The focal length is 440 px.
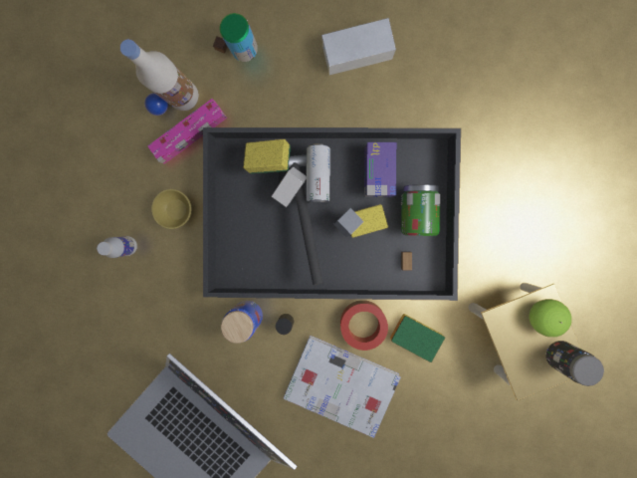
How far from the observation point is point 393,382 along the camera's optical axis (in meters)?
1.093

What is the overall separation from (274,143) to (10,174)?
70.0cm

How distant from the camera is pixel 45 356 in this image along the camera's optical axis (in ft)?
3.742

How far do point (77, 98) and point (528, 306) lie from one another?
3.908ft

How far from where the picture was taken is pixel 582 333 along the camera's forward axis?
1100 mm

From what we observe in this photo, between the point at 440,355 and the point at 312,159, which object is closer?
the point at 312,159

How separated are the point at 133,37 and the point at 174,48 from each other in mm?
107

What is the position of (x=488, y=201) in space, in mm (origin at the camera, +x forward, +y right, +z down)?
(1095, 421, -93)

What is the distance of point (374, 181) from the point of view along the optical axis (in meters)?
1.026

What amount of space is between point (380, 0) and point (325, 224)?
0.566 m

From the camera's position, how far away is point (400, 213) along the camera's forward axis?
3.606 ft

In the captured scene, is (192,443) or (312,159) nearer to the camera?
(312,159)

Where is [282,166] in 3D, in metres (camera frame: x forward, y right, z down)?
(0.987, -0.081, -0.161)

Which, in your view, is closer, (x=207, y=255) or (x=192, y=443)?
(x=207, y=255)

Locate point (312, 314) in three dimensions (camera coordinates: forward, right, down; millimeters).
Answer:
(1117, -16, 190)

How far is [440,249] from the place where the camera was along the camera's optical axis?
1100 millimetres

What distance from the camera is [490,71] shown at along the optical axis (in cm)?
108.4

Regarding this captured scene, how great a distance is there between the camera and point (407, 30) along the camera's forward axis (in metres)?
1.085

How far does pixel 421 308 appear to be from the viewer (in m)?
1.109

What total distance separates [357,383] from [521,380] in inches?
14.69

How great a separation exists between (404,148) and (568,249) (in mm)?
477
